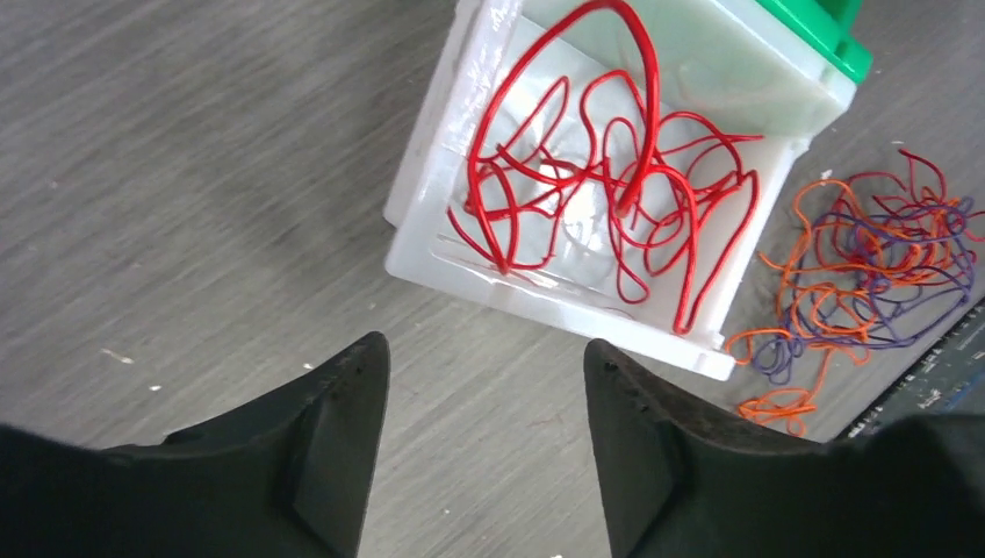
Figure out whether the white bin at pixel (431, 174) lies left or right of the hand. That's left.
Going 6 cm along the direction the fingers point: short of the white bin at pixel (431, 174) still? Nope
